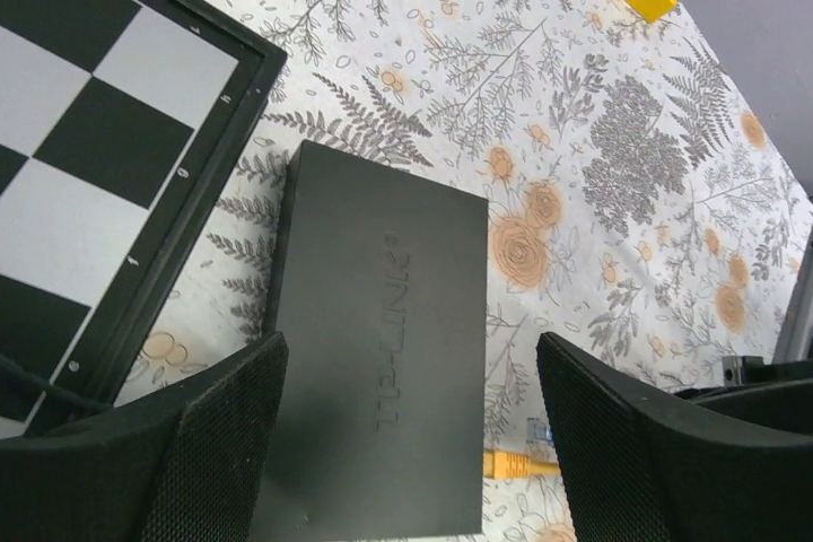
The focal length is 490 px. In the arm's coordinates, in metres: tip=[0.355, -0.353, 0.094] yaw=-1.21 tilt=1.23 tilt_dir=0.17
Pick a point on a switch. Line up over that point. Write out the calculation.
Switch: at (381, 340)
Where the gripper would land: (347, 359)
Offset right in the image ≈ 0.014 m
Offset up in the image ≈ 0.009 m
Image right, in the arm's axes = (cos(yaw), sin(yaw)) = (cos(-1.21), sin(-1.21)) = (0.353, -0.936)
Image up, in the arm's axes = (-sin(yaw), cos(yaw)) = (0.936, 0.353)
Move = offset right × image right + offset up × image up = 0.014 × (0.353, -0.936) + 0.009 × (0.936, 0.353) = (0.013, -0.010) m
New position = tip + move = (0.355, -0.353) + (0.013, -0.010) = (0.368, -0.363) m
Distance to move = √(0.013² + (-0.010)²) = 0.016 m
Already lined up (within 0.02 m)? 0.016 < 0.02, so yes
